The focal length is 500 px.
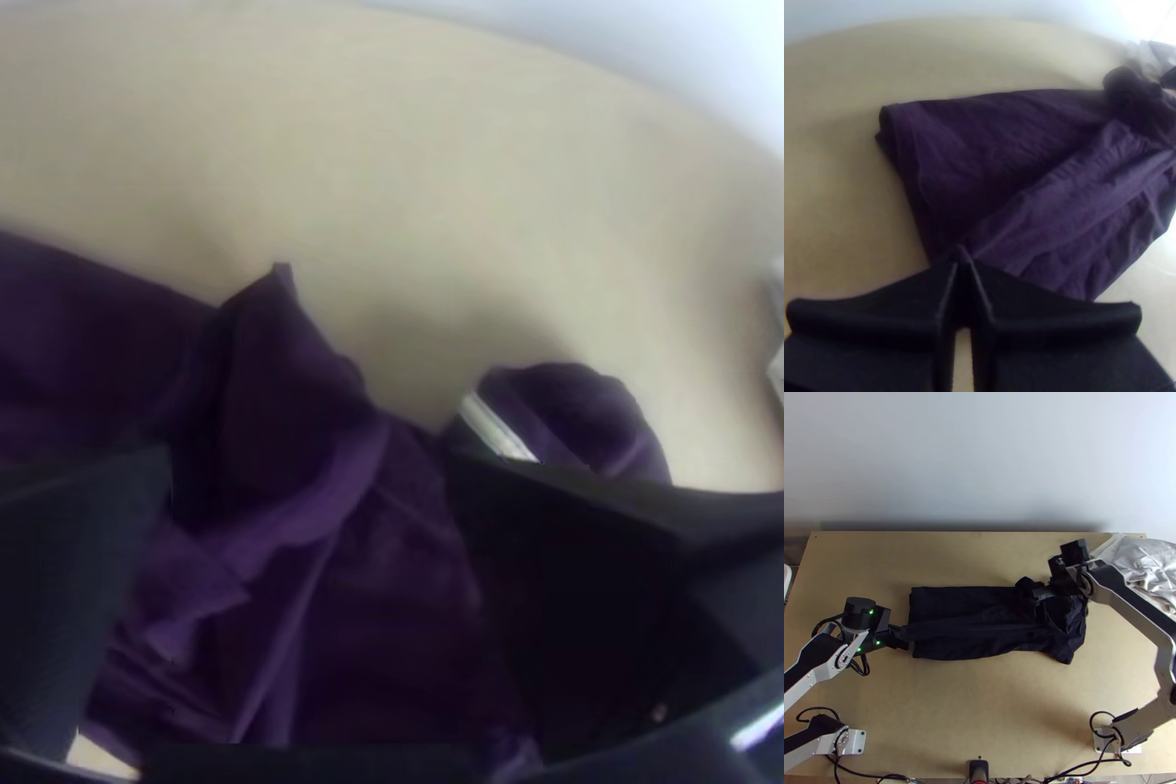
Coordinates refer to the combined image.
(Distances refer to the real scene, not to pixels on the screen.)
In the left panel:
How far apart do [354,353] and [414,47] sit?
193 mm

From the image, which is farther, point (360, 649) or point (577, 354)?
point (577, 354)

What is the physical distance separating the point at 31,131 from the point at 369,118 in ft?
0.749

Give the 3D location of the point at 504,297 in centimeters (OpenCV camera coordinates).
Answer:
(5.0, -4.0, 21.3)

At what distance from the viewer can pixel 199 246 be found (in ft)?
0.705

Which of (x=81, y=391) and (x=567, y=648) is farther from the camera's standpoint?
(x=81, y=391)

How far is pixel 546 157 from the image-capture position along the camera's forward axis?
0.229 meters

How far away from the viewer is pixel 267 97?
235mm

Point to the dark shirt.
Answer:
[290, 436]

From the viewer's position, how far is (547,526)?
7.6 cm

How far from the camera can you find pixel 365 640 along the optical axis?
16.8 cm

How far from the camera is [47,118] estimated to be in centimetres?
23.4

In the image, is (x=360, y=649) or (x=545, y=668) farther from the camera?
(x=360, y=649)

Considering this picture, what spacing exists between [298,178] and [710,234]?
0.736 feet

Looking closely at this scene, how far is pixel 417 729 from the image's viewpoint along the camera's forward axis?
6.17 inches

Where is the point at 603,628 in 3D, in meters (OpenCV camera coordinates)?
(0.033, 0.036, 0.064)

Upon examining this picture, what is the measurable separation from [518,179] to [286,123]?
125mm

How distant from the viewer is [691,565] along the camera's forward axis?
0.164ft
